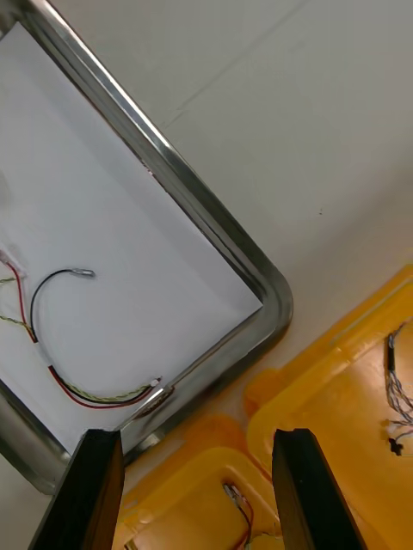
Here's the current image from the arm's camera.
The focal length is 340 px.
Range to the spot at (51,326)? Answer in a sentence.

The camera depth at the spot at (51,326) is 284 mm.

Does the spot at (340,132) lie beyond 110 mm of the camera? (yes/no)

Yes

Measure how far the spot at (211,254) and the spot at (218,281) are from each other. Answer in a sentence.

A straight line from the spot at (211,254) to the spot at (218,281) would be 23 mm long.

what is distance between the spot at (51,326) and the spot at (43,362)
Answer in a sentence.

The spot at (51,326) and the spot at (43,362) are 32 mm apart.

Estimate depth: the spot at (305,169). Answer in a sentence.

Looking through the camera, the spot at (305,169) is about 280 mm away.

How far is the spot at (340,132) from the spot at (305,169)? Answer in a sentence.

A string stretched from the spot at (340,132) to the spot at (305,169) would measure 41 mm.

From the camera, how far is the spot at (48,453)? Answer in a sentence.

Seen from the camera, the spot at (48,453) lies at a depth of 281 mm.

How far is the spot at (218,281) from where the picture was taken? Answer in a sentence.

The spot at (218,281) sits 284 mm from the camera.

